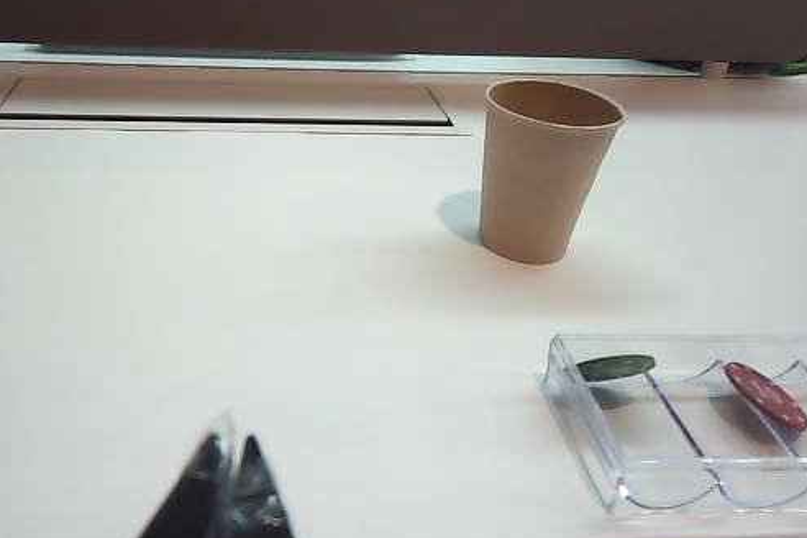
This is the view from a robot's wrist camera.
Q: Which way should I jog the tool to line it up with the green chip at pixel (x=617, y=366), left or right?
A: right
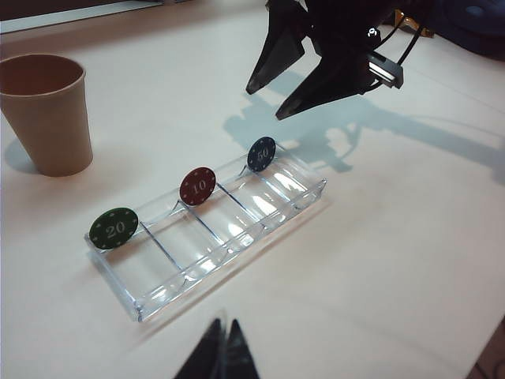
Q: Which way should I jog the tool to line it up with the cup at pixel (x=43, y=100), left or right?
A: left
